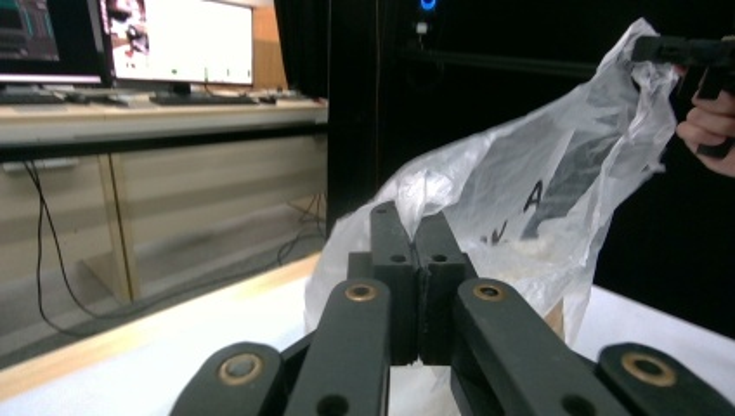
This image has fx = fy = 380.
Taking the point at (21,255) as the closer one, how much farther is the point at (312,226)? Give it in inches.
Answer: By about 46.2 inches.
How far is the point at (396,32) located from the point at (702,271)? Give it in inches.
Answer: About 48.3 inches.
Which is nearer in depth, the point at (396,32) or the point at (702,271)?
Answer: It looks like the point at (702,271) is nearer.
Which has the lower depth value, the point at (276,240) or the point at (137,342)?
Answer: The point at (137,342) is in front.
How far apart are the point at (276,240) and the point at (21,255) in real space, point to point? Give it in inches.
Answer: That's roughly 44.2 inches.
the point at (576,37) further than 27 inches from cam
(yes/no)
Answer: yes
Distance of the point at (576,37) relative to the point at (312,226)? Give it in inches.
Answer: Best guess: 67.1 inches.
